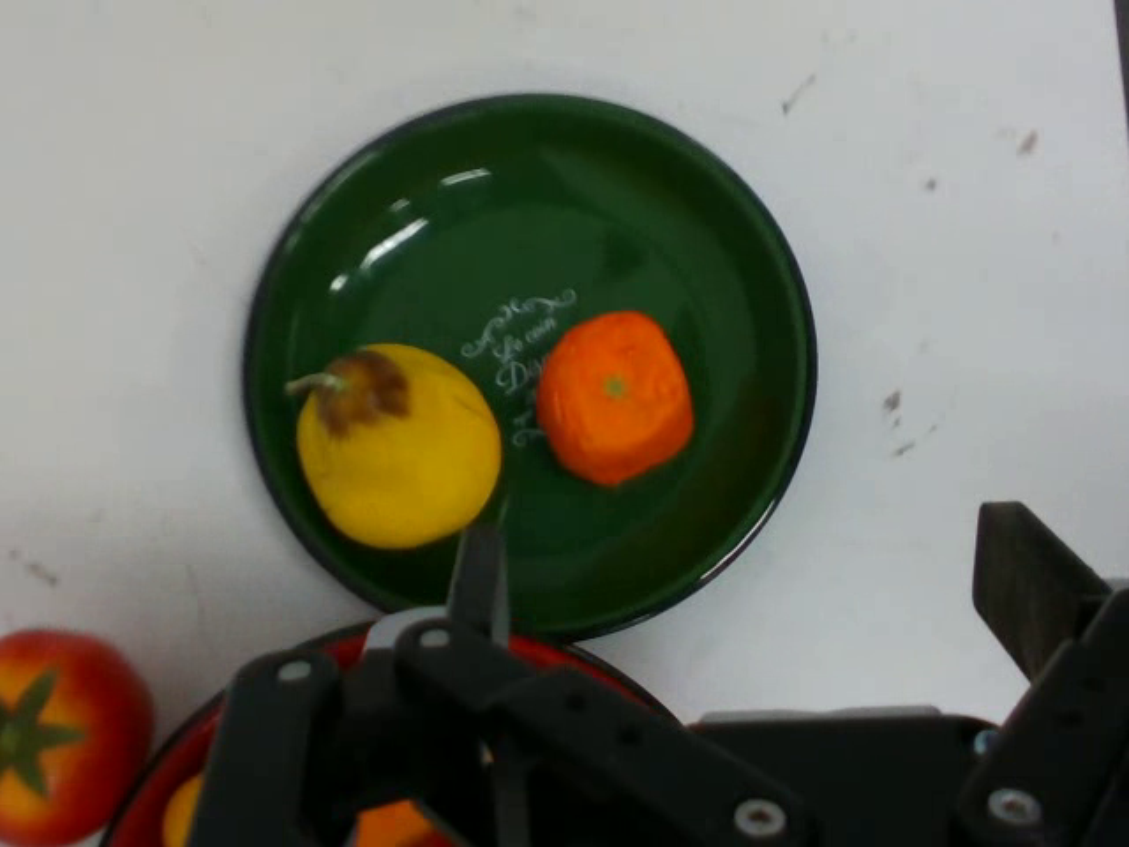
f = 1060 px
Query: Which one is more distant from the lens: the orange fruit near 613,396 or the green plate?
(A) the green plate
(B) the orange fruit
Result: (A)
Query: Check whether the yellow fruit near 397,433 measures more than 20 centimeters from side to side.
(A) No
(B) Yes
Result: (A)
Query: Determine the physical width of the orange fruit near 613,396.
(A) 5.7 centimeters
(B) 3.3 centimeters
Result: (A)
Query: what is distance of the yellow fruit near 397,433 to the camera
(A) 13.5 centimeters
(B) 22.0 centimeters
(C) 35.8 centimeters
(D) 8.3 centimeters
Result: (C)
